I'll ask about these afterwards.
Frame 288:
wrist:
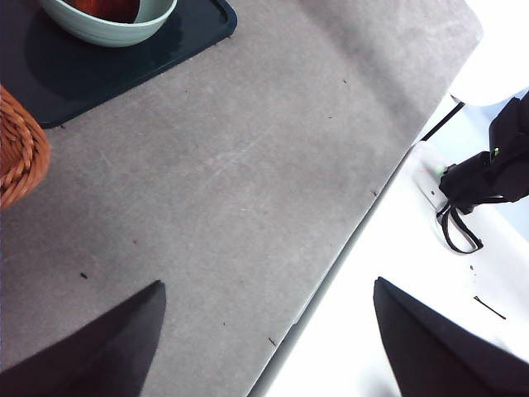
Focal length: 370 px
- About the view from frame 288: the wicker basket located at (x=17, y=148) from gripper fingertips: 19.8 cm.
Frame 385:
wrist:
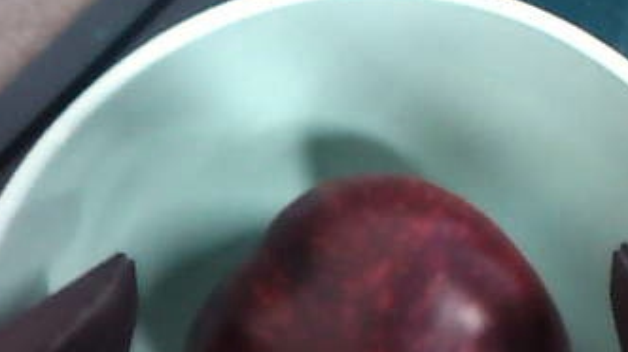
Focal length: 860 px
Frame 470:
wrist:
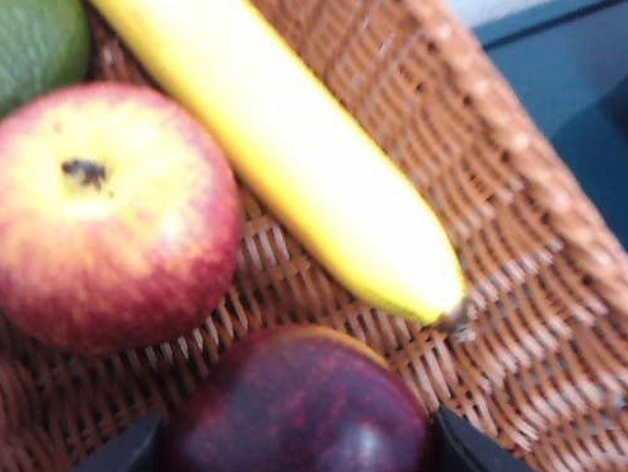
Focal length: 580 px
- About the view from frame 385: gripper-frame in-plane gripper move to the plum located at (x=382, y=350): 0.0 cm to the left; 0.8 cm down.
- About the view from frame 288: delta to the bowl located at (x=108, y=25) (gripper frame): 12.8 cm to the left; 9.5 cm up; 22.0 cm forward.
